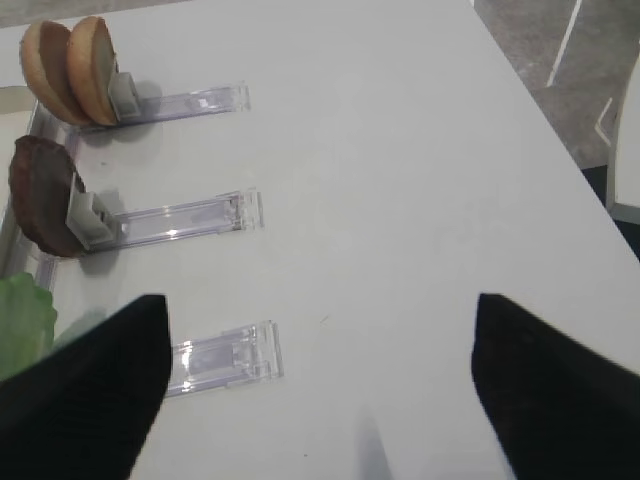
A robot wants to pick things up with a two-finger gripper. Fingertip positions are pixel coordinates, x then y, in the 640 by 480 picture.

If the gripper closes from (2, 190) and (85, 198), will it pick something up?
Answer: Yes

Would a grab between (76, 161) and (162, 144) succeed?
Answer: No

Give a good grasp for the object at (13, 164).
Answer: [[2, 186], [88, 182]]

